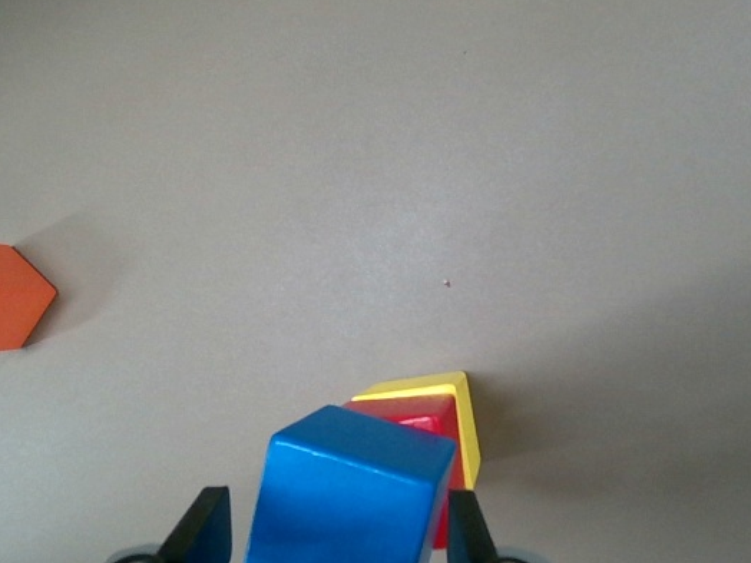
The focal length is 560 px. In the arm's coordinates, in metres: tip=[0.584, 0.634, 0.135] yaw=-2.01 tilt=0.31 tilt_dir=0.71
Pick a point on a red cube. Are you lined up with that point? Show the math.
Red cube: at (414, 423)
Where the gripper would land: (342, 517)
Error right in the picture ≈ 0.015 m
Error up in the picture ≈ 0.022 m
Picture right, in the arm's axes = (cos(yaw), sin(yaw)) = (cos(-2.01), sin(-2.01)) = (-0.425, -0.905)
Picture up, in the arm's axes = (-sin(yaw), cos(yaw)) = (0.905, -0.425)
Move = error right × picture right + error up × picture up = 0.015 × (-0.425, -0.905) + 0.022 × (0.905, -0.425) = (0.014, -0.023) m
New position = tip + move = (0.584, 0.634) + (0.014, -0.023) = (0.598, 0.611) m
Distance to move = √(0.014² + (-0.023)²) = 0.027 m
Lined up (within 0.02 m)? 0.027 ≥ 0.02, so no
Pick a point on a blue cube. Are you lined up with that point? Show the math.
Blue cube: at (347, 540)
Where the gripper would land: (342, 517)
Error right in the picture ≈ 0.007 m
Error up in the picture ≈ -0.001 m
Picture right, in the arm's axes = (cos(yaw), sin(yaw)) = (cos(-2.01), sin(-2.01)) = (-0.425, -0.905)
Picture up, in the arm's axes = (-sin(yaw), cos(yaw)) = (0.905, -0.425)
Move = error right × picture right + error up × picture up = 0.007 × (-0.425, -0.905) + (-0.001) × (0.905, -0.425) = (-0.004, -0.006) m
New position = tip + move = (0.584, 0.634) + (-0.004, -0.006) = (0.580, 0.628) m
Distance to move = √((-0.004)² + (-0.006)²) = 0.007 m
Lined up (within 0.02 m)? 0.007 < 0.02, so yes
